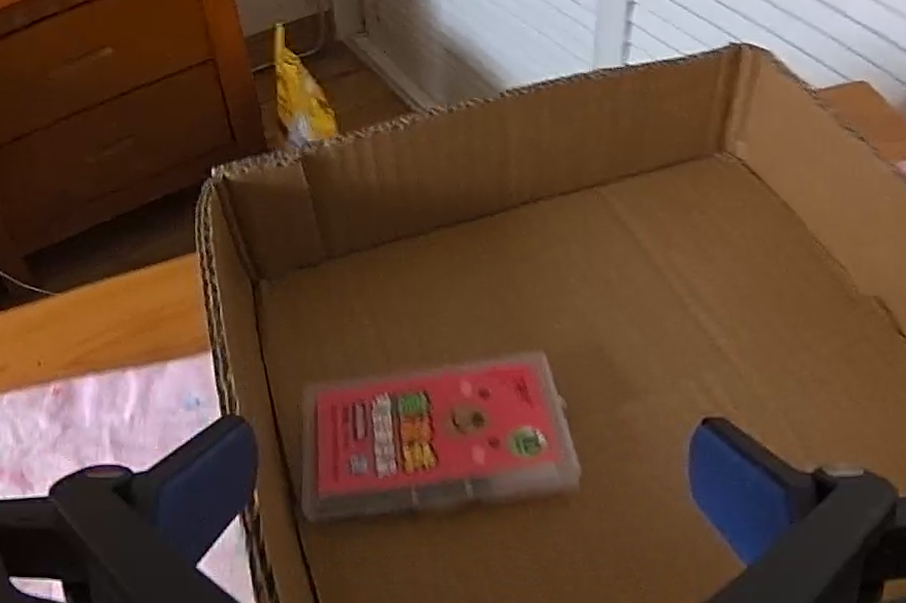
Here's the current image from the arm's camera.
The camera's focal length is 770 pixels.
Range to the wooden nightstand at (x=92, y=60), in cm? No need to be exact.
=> approx. 89 centimeters
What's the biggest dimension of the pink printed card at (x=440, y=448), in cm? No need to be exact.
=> approx. 9 centimeters
